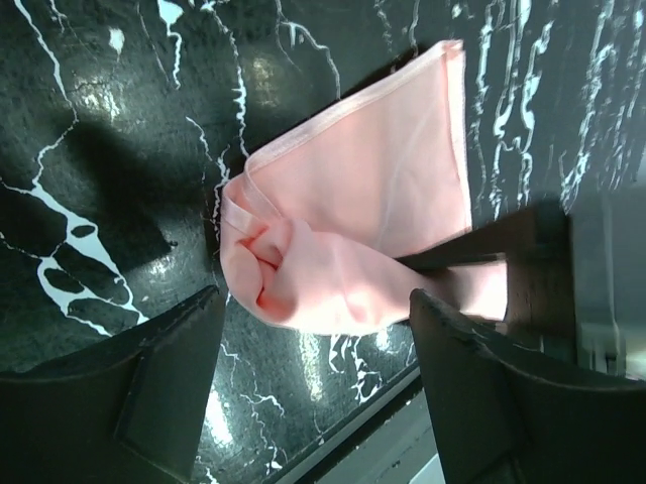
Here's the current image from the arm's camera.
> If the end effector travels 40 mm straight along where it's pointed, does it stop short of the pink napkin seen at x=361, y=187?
yep
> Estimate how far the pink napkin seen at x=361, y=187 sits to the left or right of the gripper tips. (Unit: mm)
The lateral shift required before the jaws line up with the pink napkin seen at x=361, y=187 is 22 mm to the right.
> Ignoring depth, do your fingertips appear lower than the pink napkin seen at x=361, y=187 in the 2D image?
Yep.
